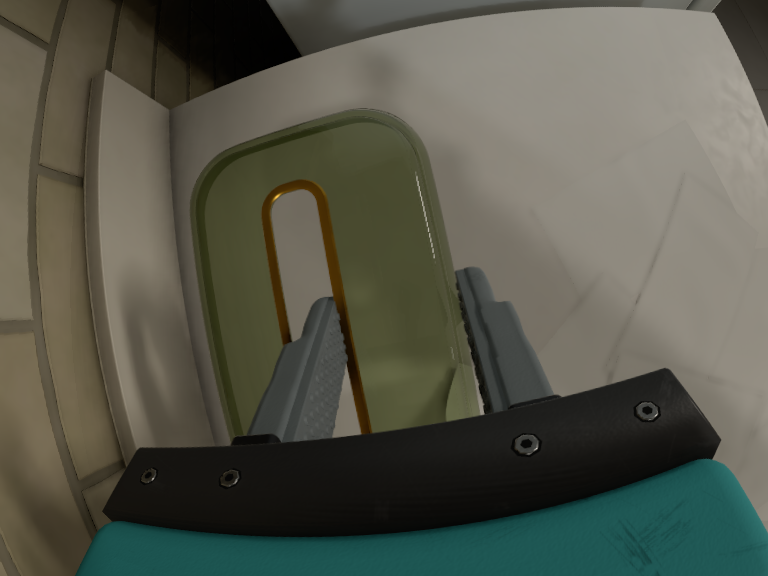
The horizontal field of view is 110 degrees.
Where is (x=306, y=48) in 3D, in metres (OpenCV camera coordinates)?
(-0.099, -0.306, 0.441)

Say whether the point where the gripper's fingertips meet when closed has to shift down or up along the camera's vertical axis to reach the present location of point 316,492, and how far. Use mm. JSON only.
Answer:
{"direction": "down", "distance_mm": 25}

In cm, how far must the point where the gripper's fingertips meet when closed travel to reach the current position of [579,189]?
20.2

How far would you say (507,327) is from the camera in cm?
10.4

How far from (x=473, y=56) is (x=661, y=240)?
8.35 inches

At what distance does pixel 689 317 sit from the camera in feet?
0.837

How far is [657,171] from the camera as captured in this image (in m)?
0.261

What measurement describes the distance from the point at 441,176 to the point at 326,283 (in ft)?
0.387

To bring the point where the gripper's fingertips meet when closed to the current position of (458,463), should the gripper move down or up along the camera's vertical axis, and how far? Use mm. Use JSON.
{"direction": "down", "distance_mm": 20}

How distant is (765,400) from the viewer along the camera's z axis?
238 mm

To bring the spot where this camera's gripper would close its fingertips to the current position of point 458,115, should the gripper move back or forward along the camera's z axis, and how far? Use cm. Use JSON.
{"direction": "forward", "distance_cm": 13.4}

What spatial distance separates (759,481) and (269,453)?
45.1 cm

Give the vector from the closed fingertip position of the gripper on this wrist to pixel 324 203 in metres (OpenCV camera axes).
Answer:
(-0.029, -0.038, -0.005)

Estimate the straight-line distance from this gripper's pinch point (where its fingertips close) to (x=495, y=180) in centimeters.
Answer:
17.4

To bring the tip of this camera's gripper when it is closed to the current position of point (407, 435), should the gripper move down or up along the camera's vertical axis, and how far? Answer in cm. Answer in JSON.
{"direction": "down", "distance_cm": 1.8}

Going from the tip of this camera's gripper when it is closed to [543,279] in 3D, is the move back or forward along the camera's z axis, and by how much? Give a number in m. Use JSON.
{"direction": "forward", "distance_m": 0.123}

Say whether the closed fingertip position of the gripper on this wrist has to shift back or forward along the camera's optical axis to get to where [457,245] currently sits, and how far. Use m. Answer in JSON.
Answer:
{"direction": "forward", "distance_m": 0.133}

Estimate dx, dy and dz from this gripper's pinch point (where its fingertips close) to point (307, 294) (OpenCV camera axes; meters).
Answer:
(-0.065, -0.002, 0.149)

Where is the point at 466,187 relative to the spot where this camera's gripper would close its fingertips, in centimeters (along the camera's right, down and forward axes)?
(5.5, -8.1, 13.3)

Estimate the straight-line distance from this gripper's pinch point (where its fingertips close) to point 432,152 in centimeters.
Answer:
17.8
